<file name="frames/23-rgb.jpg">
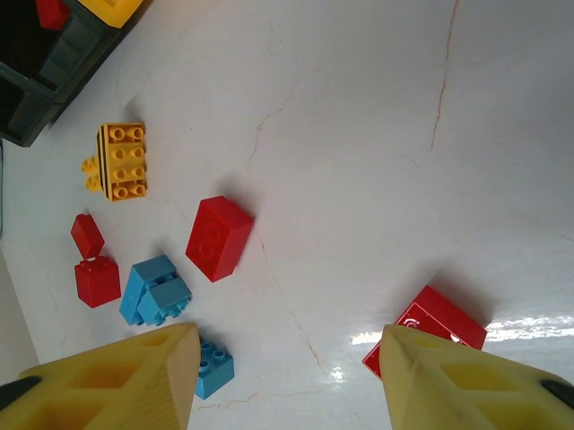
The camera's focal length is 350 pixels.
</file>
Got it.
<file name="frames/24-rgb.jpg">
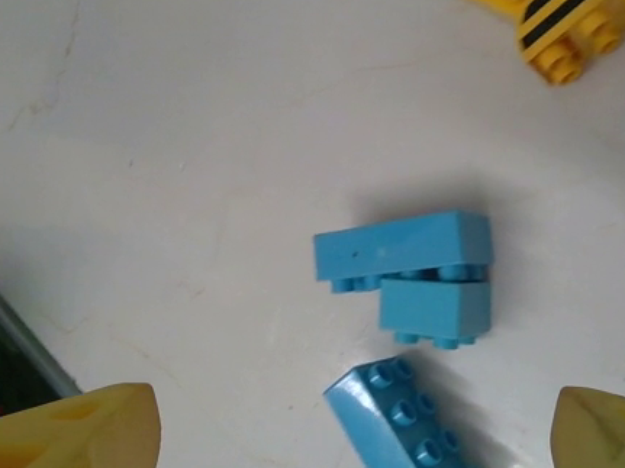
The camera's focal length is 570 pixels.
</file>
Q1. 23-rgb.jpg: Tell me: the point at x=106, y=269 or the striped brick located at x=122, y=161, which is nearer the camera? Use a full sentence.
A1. The point at x=106, y=269 and the striped brick located at x=122, y=161 differ in depth, and the closer of them is the striped brick located at x=122, y=161.

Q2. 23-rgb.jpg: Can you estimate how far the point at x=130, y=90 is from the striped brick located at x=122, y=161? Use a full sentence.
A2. The segment joining the striped brick located at x=122, y=161 and the point at x=130, y=90 has a length of 0.062 m.

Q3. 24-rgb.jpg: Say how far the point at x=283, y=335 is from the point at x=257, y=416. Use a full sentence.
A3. As the crow flies, the point at x=283, y=335 to the point at x=257, y=416 is 0.044 m.

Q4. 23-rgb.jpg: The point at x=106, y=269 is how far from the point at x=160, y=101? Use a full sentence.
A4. The straight-line distance between the point at x=160, y=101 and the point at x=106, y=269 is 0.194 m.

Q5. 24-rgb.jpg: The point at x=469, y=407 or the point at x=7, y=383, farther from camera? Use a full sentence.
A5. Between the point at x=469, y=407 and the point at x=7, y=383, the one lying at greater depth is the point at x=7, y=383.

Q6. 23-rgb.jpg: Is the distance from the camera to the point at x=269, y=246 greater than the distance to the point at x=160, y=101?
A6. No.

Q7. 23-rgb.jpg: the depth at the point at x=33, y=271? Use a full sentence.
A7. From where the picture was taken, the point at x=33, y=271 is about 0.568 m away.

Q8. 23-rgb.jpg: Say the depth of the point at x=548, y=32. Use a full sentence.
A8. From the look of it, the point at x=548, y=32 is 0.124 m from the camera.

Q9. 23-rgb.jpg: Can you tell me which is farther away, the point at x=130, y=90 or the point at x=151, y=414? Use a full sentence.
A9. Out of the point at x=130, y=90 and the point at x=151, y=414, the one further from the camera is the point at x=130, y=90.

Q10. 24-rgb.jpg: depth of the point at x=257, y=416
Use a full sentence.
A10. Measured from the camera, the point at x=257, y=416 is 0.288 m away.

